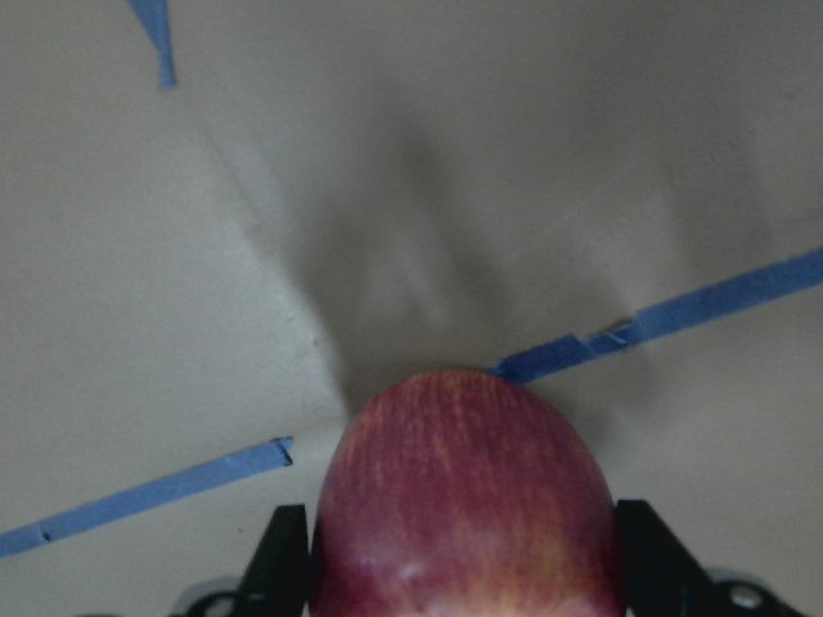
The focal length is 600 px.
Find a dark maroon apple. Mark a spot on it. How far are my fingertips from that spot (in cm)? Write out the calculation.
Where the fingertips would meet: pixel (458, 523), depth ≈ 16.0 cm
Dark maroon apple: pixel (467, 500), depth ≈ 11.9 cm
Ahead = object depth - fingertip depth = 11.9 - 16.0 = -4.1 cm
Right of the fingertips ≈ -0.1 cm
Down from the fingertips ≈ -1.9 cm
Straight-line distance = sqrt(ahead^2 + right^2 + down^2) = sqrt((-4.1)^2 + (-0.1)^2 + (-1.9)^2) = 4.5 cm
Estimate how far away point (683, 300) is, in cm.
14.7
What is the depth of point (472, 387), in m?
0.145
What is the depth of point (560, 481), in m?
0.127
